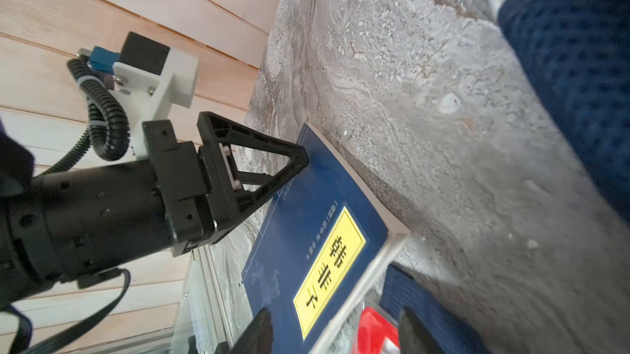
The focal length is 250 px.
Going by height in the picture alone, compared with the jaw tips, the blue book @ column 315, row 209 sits higher.
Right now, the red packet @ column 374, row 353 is 2.8 inches from the gripper tips.
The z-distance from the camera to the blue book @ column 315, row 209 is 7.4 inches.
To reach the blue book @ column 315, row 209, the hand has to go left.
